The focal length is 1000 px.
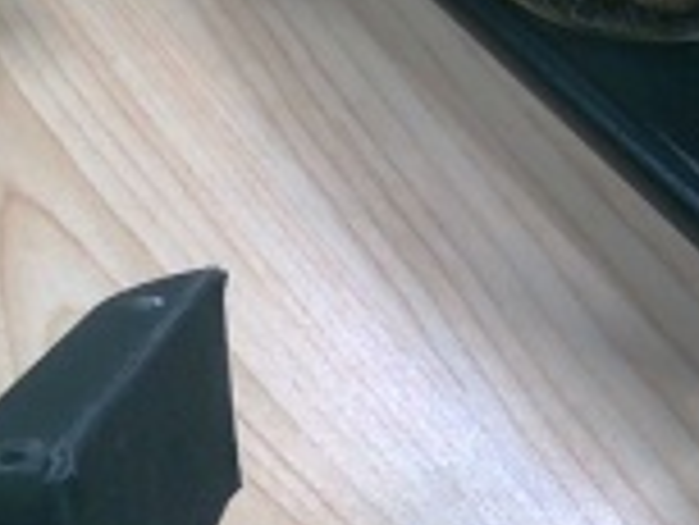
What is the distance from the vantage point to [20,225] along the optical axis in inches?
7.06

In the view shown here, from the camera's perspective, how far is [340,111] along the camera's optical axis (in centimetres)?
18.4

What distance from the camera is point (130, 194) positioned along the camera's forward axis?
0.180m

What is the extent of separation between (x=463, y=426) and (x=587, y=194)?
0.047 meters

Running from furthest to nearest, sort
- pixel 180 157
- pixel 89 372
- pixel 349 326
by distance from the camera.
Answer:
pixel 180 157 > pixel 349 326 > pixel 89 372

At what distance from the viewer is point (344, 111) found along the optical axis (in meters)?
0.184

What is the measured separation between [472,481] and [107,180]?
0.089m

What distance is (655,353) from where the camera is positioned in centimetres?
14.0

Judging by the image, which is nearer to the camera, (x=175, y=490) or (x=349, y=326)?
(x=175, y=490)

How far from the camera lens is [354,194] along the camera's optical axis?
0.560ft

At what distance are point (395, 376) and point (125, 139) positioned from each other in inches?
2.96

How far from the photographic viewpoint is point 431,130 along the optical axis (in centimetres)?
17.7

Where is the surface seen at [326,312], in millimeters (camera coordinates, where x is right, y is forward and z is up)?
(-3, 155, -8)

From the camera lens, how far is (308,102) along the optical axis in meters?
0.187

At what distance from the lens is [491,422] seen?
0.138 meters

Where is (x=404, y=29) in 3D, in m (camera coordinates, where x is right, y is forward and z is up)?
(0.011, 0.196, 0.046)

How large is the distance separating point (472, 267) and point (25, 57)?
0.356ft

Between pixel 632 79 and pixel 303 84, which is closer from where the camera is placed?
pixel 632 79

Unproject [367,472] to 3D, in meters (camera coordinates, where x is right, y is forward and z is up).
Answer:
(0.003, 0.137, -0.029)

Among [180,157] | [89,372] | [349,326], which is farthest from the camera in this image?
[180,157]

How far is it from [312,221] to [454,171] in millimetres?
25

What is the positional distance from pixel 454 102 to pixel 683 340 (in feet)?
0.211
